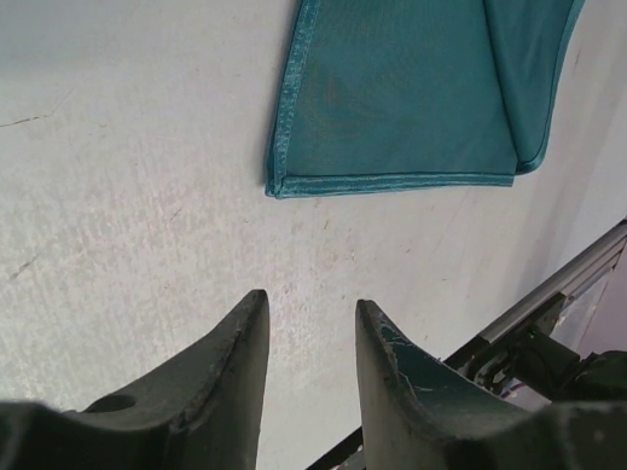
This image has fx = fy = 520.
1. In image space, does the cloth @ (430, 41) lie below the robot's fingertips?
nope
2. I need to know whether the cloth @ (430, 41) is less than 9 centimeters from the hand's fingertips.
nope
